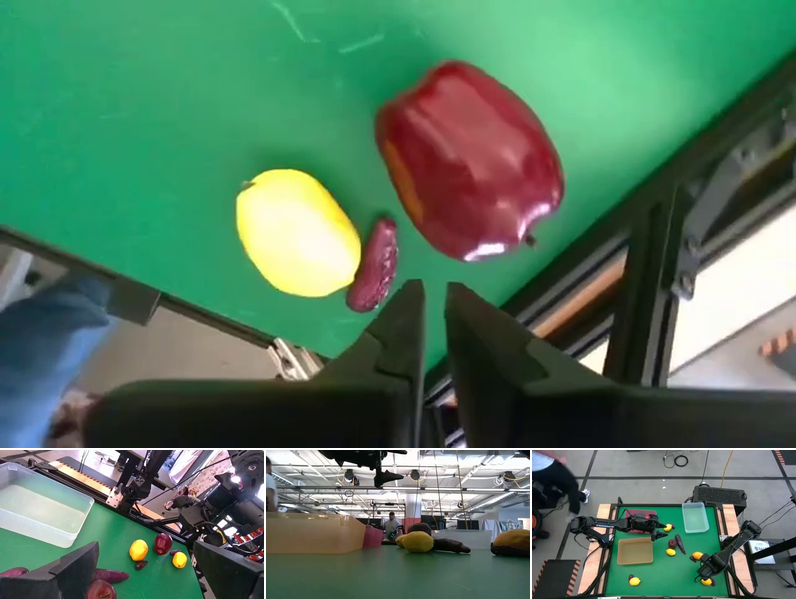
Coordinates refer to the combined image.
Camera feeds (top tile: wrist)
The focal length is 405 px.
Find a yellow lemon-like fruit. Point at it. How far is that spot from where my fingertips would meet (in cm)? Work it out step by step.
Where the fingertips would meet: at (438, 294), depth ≈ 10.9 cm
Yellow lemon-like fruit: at (296, 232), depth ≈ 18.0 cm
Forward = object depth − fingertip depth = 18.0 − 10.9 = 7.1 cm
Right of the fingertips ≈ -5.7 cm
Down from the fingertips ≈ -1.5 cm
Straight-line distance = √(forward² + right² + down²) = √(7.1² + (-5.7)² + (-1.5)²) = 9.2 cm
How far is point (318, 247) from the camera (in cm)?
18.3
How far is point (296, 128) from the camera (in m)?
0.196
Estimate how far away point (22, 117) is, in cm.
18.4
